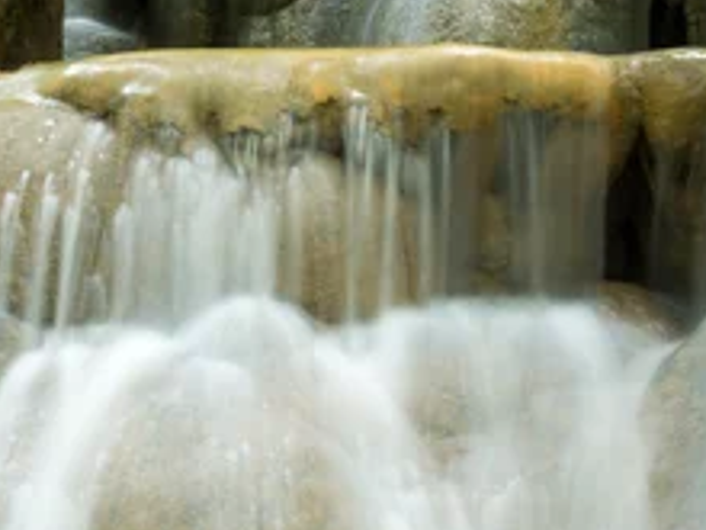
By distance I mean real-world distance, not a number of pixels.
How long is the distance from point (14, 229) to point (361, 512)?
5.41 ft

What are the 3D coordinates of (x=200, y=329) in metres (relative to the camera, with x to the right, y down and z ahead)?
(-0.51, 0.22, 5.78)

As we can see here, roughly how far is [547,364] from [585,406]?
235 mm

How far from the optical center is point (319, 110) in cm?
602

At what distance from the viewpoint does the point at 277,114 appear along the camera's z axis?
19.8 feet

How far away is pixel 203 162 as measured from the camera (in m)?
5.99

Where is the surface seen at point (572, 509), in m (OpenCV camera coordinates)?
(0.68, 0.75, 5.34)

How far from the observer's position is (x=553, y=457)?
546cm

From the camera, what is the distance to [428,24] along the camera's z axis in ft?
29.7

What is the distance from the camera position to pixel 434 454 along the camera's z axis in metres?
5.44

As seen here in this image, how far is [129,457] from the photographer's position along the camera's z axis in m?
5.15

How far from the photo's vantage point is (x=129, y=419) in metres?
5.30

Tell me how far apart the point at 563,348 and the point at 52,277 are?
69.1 inches

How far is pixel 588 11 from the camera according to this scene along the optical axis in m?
9.09

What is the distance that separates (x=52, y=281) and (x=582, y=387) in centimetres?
182

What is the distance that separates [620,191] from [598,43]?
290 cm

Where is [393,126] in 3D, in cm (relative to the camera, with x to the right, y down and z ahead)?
(14, -48, 600)

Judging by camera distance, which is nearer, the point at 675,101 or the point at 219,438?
the point at 219,438

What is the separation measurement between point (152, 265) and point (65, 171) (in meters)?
0.46
